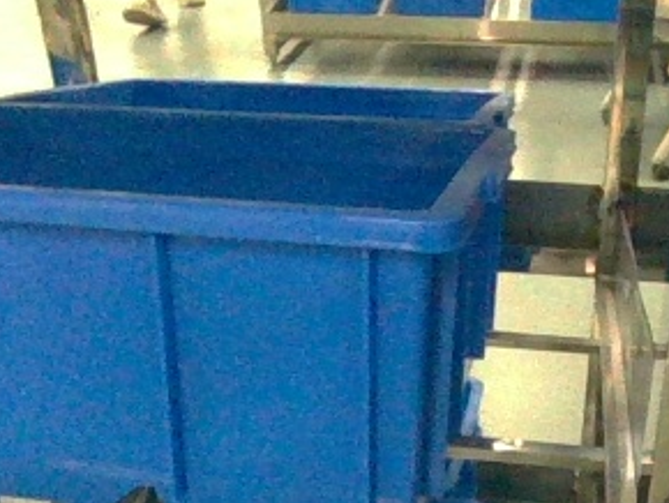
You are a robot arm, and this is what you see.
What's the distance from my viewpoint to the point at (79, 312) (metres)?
about 0.472 metres

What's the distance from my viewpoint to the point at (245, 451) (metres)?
about 0.473 metres

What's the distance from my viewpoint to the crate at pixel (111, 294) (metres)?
about 0.462 metres

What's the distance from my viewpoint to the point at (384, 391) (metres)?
about 0.446 metres

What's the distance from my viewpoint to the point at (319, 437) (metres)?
about 0.457 metres

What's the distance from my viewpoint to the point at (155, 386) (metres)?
about 0.472 metres

